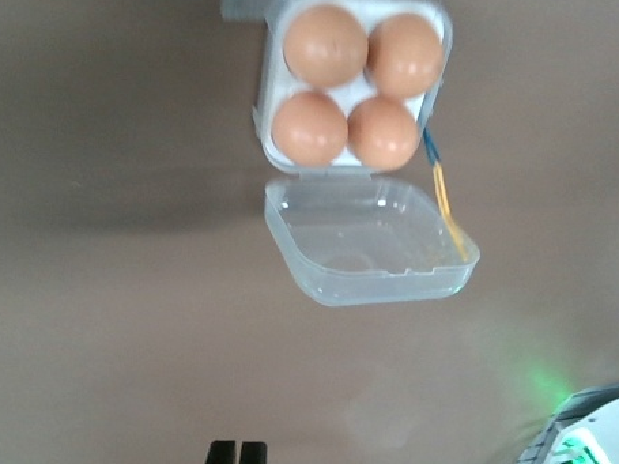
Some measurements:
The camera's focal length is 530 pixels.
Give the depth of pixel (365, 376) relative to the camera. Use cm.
54.0 centimeters
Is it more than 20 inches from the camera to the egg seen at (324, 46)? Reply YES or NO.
NO
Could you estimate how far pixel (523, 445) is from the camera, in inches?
30.2 inches
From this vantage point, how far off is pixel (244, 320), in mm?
439 millimeters
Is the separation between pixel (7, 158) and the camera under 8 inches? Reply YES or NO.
NO
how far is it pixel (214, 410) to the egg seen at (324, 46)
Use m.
0.363 meters
